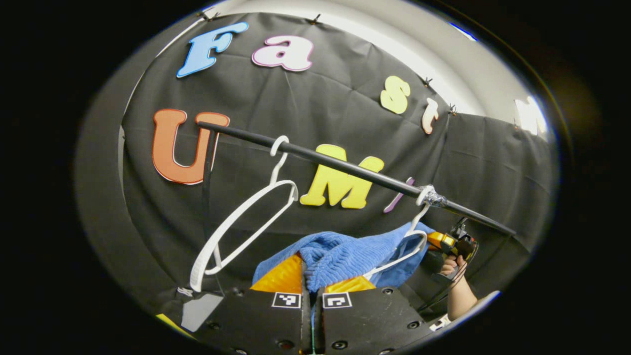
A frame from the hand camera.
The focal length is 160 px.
- Compared to the point at (214,201), how much farther from the lens is the point at (435,210)? A rough figure will do. Answer in a sentence.
- The depth gap between the point at (214,201) and the farther point at (435,210) is 290 millimeters.
- How far away from the viewer does the point at (255,212) sit? A rough figure will do. Answer in a sentence.
- From where the picture was taken, the point at (255,212) is about 575 millimeters away.
- Which of these two is further from the camera: the point at (317,282), the point at (430,108)? Answer in a sentence.
- Of the point at (317,282) and the point at (430,108), the one sitting further away is the point at (430,108).
- Is distance camera to the point at (289,162) smaller than 1100 millimeters? Yes or no?
- yes
